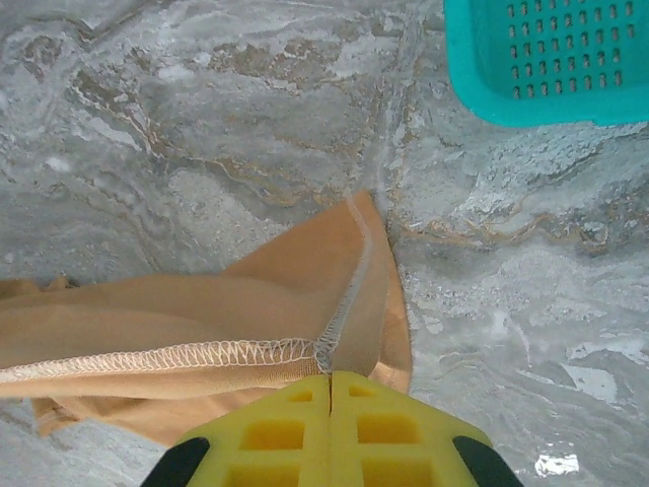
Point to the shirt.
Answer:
(203, 316)

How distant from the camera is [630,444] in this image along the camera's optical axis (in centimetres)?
25.8

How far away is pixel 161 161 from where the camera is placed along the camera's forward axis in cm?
36.5

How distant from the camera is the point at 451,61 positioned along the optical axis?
0.195 metres

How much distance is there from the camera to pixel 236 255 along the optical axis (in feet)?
1.117

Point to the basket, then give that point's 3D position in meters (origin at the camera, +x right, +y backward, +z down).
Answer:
(477,82), at (0.074, -0.192, -0.079)

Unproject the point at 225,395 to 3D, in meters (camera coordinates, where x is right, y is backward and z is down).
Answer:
(-0.081, -0.319, 0.122)

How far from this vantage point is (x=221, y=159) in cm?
34.8

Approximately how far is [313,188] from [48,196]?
284 millimetres

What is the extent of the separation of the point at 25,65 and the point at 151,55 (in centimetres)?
15.8

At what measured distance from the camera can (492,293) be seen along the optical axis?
28.4cm

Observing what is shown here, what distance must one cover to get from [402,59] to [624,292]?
0.754 feet

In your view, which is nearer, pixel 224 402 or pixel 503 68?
pixel 503 68

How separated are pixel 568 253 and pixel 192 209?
301mm

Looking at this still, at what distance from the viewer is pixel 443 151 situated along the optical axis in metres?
0.297

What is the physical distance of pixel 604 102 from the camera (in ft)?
0.580

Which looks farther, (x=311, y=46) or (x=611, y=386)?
(x=311, y=46)

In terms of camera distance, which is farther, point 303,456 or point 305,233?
point 305,233

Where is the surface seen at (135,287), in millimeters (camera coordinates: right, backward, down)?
(-170, -352, 39)
